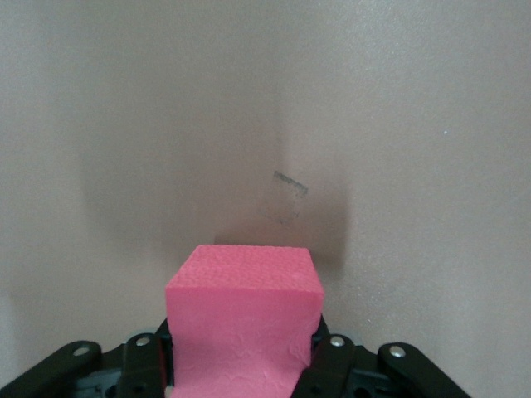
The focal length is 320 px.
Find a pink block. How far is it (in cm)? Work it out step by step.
Position in the image: (244, 304)
Endpoints: (168, 321), (318, 321)
Size in the image = 318 − 168 = 150 px
Physical size ≈ 5.6 cm
Depth = focal length × physical size / size in the image = 320 × 5.6 / 150 = 11.9 cm
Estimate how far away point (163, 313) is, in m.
0.187
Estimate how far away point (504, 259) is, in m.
0.163
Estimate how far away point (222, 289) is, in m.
0.118
